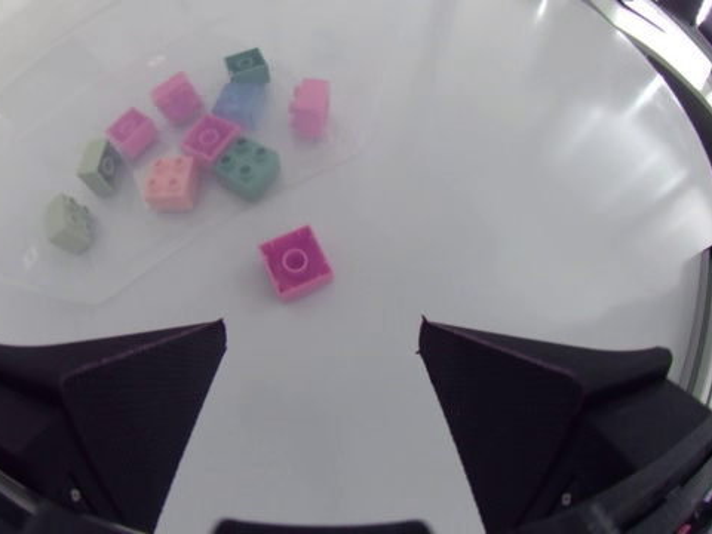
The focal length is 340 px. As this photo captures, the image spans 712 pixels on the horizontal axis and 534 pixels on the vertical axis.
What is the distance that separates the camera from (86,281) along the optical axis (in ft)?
0.588

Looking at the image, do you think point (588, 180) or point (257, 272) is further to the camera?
point (588, 180)

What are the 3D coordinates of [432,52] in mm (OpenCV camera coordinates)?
(82, -210, 280)

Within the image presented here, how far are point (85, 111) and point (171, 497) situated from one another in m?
0.344

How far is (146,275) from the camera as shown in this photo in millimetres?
187

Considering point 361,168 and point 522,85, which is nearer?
point 361,168

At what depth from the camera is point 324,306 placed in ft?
0.635

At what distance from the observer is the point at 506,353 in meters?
0.066

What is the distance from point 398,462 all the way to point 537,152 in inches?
10.23

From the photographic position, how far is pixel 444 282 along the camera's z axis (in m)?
0.205

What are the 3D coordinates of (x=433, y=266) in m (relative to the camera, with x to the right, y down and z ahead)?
(0.049, 0.000, 0.208)

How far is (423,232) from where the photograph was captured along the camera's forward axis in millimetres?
215

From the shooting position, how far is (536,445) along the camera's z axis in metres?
0.053

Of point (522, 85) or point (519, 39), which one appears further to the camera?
point (519, 39)

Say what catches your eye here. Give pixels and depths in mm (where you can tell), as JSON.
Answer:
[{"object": "reddish-pink square duplo brick", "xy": [298, 263], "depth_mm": 184}, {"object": "clear plastic container", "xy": [39, 119]}, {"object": "pastel duplo bricks", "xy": [249, 166], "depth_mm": 191}]

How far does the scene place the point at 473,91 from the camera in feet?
0.872

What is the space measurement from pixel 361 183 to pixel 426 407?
0.487 feet

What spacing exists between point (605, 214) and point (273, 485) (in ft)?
1.073
